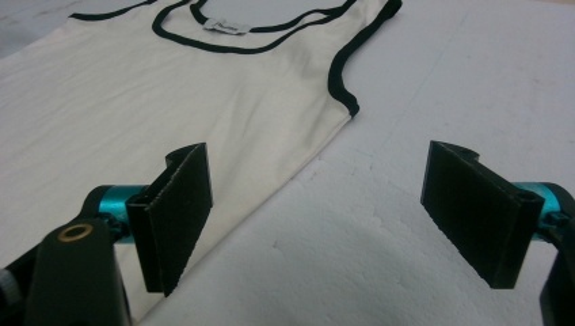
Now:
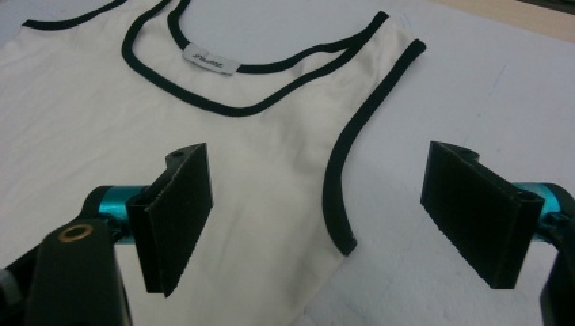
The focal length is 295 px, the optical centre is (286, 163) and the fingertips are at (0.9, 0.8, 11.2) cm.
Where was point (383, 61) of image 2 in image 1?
[368, 11]
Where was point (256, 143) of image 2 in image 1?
[270, 66]
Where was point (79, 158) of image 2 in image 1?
[118, 88]
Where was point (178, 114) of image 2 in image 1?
[202, 58]
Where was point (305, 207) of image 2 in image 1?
[314, 95]
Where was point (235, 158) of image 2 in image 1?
[252, 75]
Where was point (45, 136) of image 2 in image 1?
[88, 78]
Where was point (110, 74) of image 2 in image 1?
[142, 41]
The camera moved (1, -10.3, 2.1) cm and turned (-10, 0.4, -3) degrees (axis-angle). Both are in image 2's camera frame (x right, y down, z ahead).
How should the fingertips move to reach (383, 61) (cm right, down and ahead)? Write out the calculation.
In image 1: (368, 11)
Lens distortion: small
Corrected for the turn = (368, 11) rotated by (10, -0.4, 3) degrees = (385, -56)
Disparity in y = -56 - 61 = -117 px
Pixels from centre = -56 - 163 = -219 px
Depth = (focal length × move down - pixels from centre × move ahead) / disparity = (295 × (-10.3) - (-219) × 2.1) / (-117) = (-3038.5 - (-459.9)) / (-117) = -2578.6 / (-117) = 22.0 cm
Right of the camera = (x - centre x) × depth / focal length = (383 - 286) × 22.0 / 295 = 7.2 cm
Down from the camera = (y - centre y) × depth / focal length = (61 - 163) × 22.0 / 295 = -7.6 cm
Offset = (right, down, depth) - fingertips = (7.2, -7.6, 22.0) - (0.9, 0.8, 11.2) = (6.3, -8.4, 10.8) cm
Between the fingers? no
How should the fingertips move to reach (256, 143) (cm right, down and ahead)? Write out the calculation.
In image 1: (270, 66)
Lens distortion: small
Corrected for the turn = (270, 66) rotated by (10, -0.4, 3) degrees = (274, 4)
Disparity in y = 4 - 143 = -139 px
Pixels from centre = 4 - 163 = -159 px
Depth = (focal length × move down - pixels from centre × move ahead) / disparity = (295 × (-10.3) - (-159) × 2.1) / (-139) = (-3038.5 - (-333.9)) / (-139) = -2704.6 / (-139) = 19.5 cm
Right of the camera = (x - centre x) × depth / focal length = (256 - 286) × 19.5 / 295 = -2.0 cm
Down from the camera = (y - centre y) × depth / focal length = (143 - 163) × 19.5 / 295 = -1.3 cm
Offset = (right, down, depth) - fingertips = (-2.0, -1.3, 19.5) - (0.9, 0.8, 11.2) = (-2.9, -2.1, 8.3) cm
Between the fingers? no
